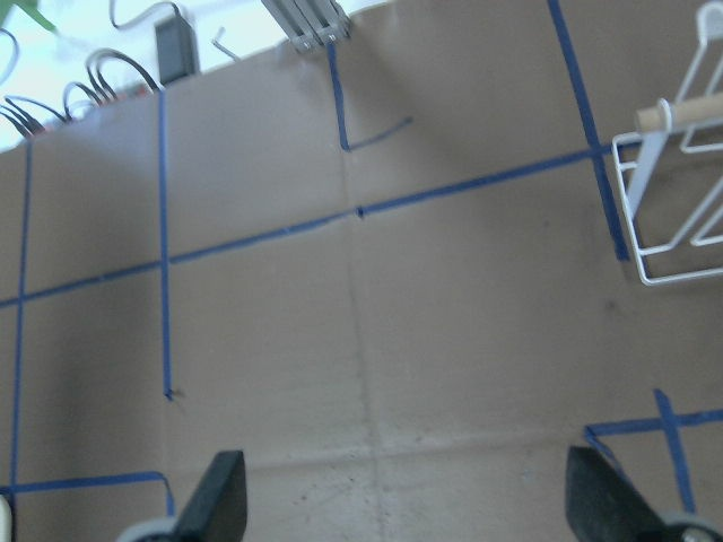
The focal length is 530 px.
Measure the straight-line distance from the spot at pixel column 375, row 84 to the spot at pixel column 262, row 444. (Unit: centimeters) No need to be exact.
40 cm

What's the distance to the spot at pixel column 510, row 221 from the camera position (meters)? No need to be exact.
0.50 m

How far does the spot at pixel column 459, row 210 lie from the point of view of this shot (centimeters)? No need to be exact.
52 cm

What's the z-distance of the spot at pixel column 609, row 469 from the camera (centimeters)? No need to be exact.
13 cm

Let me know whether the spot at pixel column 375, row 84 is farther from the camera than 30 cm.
yes

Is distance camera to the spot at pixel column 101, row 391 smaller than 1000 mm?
yes

